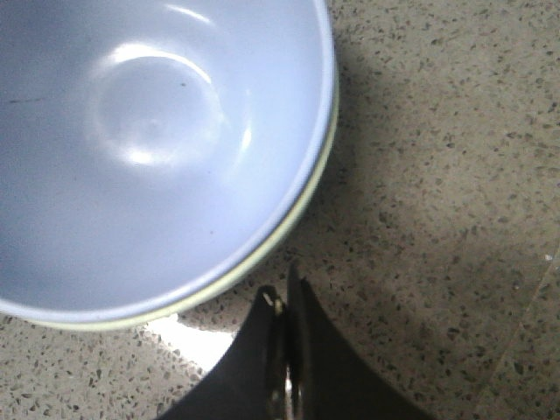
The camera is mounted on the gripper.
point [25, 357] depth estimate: 6.8 inches
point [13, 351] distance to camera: 6.9 inches
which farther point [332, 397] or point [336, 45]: Point [336, 45]
